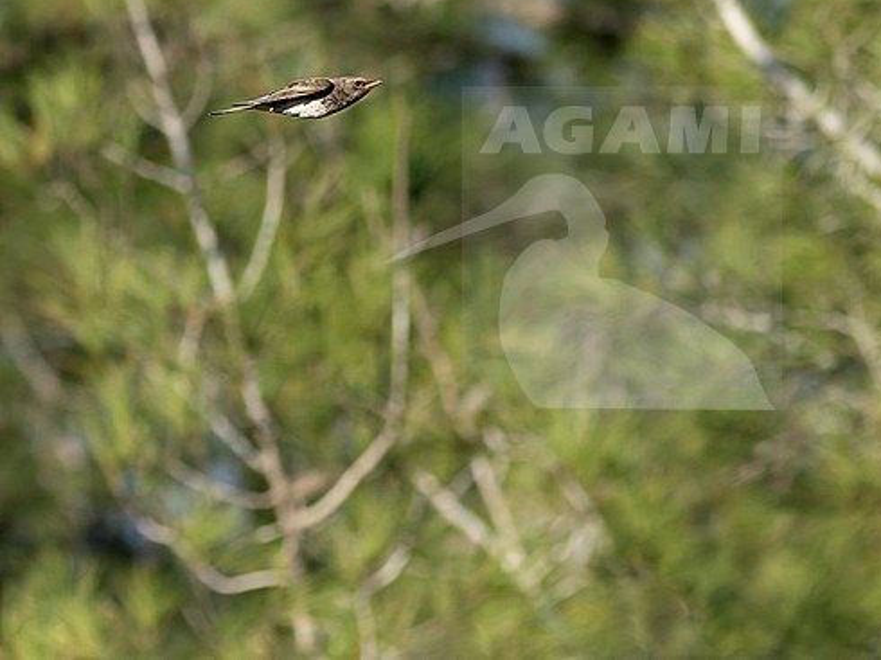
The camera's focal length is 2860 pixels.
Operator: The thrush near x=308, y=98, length end to end?
Robot: 0.23 meters
Operator: How far away from the viewer does the thrush near x=308, y=98 sit?
Robot: 3.82 meters
Operator: Can you estimate how wide the thrush near x=308, y=98 actually is?
Robot: 0.05 meters
